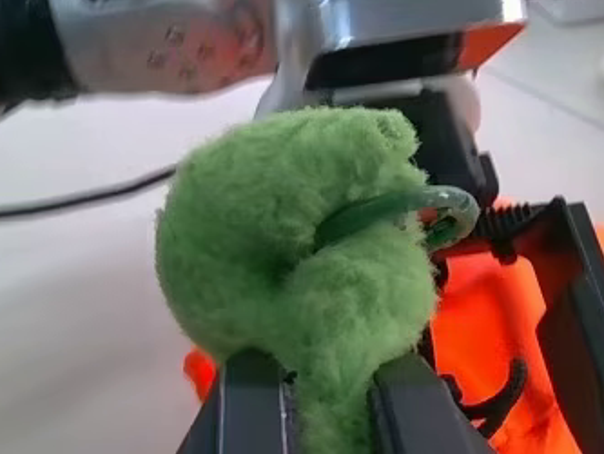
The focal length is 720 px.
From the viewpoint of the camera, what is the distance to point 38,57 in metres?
0.224

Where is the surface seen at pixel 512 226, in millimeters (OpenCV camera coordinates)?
(53, 0, 185)

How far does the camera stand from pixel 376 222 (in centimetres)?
9.0

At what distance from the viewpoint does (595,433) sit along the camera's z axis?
0.145 metres

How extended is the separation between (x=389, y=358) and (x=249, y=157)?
33mm

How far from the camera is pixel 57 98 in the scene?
241 mm

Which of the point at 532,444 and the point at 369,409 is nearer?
the point at 369,409

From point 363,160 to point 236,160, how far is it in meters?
0.017

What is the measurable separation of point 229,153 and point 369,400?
0.128ft

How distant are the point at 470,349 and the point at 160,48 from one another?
140 millimetres

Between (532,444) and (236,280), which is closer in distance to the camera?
(236,280)

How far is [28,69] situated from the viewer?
22.7cm

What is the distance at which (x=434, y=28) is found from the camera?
0.150 metres

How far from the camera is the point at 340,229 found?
0.091 meters

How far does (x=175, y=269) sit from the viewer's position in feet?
0.324

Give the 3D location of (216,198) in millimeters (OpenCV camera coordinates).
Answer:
(-11, -4, 95)

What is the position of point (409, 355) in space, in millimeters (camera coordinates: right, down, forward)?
(13, 15, 85)

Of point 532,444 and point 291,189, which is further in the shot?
point 532,444

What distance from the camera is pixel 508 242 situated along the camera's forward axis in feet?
0.624

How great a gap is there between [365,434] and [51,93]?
0.198m

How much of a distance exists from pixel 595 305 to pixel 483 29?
0.060 metres
